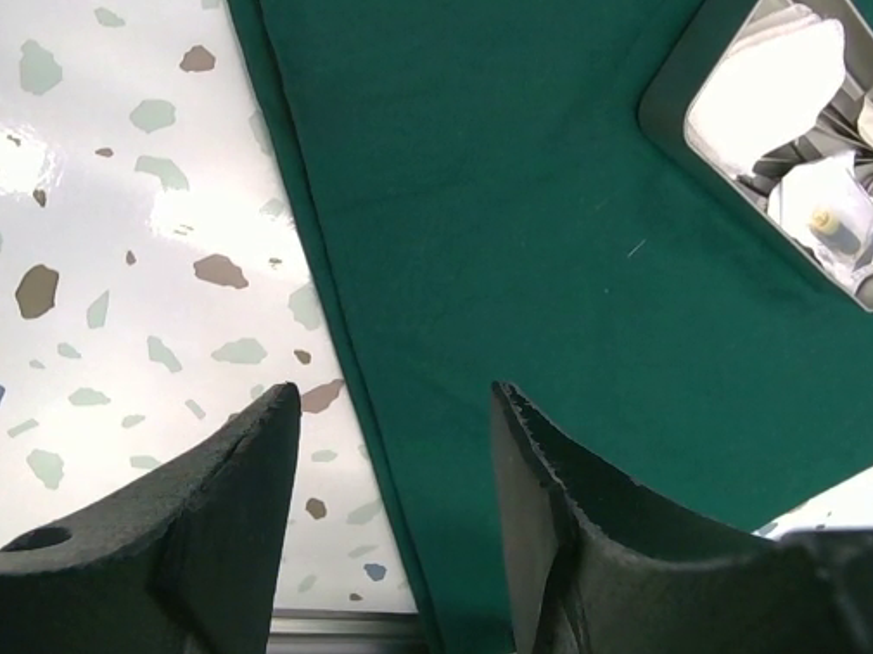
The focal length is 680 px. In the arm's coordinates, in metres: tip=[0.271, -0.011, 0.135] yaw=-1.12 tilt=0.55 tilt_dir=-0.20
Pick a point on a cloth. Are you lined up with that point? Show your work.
Cloth: pixel (458, 26)
Where the gripper would land: (293, 222)
Error right in the image ≈ 0.065 m
Error up in the image ≈ 0.068 m
Image right, in the arm's axes = (cos(yaw), sin(yaw)) = (cos(-1.12), sin(-1.12)) = (0.436, -0.900)
Image up, in the arm's axes = (-sin(yaw), cos(yaw)) = (0.900, 0.436)
Move = error right · image right + error up · image up = 0.065 · (0.436, -0.900) + 0.068 · (0.900, 0.436) = (0.090, -0.029) m
Target = tip + move = (0.271, -0.011) + (0.090, -0.029) = (0.361, -0.040) m
Length of the move = √(0.090² + (-0.029)²) = 0.095 m
Lined up (within 0.02 m)? 0.095 ≥ 0.02, so no
